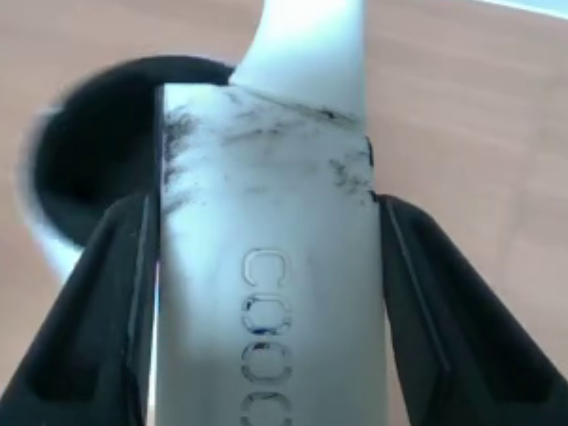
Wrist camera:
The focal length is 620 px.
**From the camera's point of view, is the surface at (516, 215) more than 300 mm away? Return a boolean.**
true

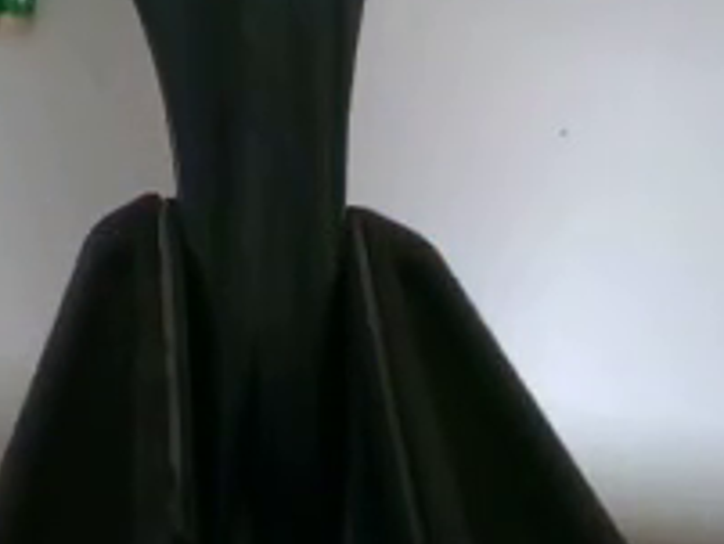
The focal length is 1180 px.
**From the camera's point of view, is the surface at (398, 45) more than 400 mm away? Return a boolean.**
false

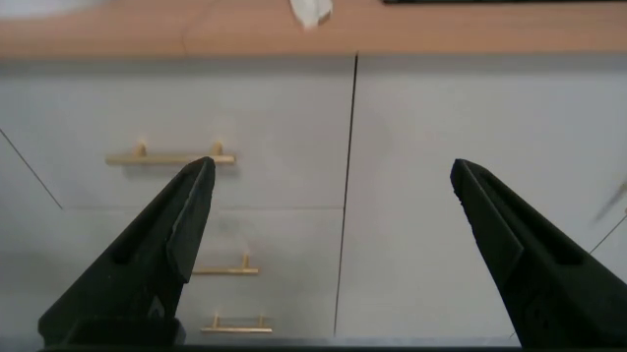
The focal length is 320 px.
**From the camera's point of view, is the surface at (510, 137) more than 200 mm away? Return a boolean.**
true

